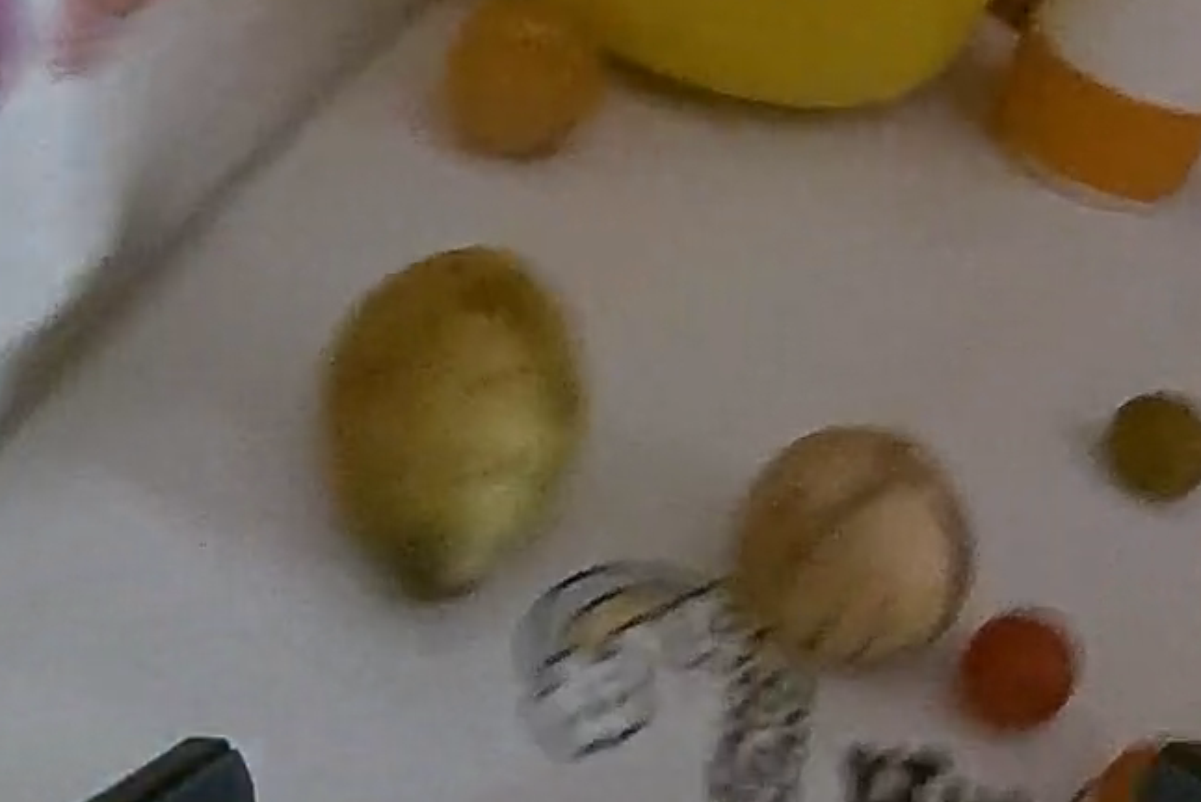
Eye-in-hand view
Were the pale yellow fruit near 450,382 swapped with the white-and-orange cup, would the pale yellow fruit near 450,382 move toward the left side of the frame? No
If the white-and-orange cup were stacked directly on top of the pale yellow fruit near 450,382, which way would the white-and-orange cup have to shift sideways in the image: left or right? Left
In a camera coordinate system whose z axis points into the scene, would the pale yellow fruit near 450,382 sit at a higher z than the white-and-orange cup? No
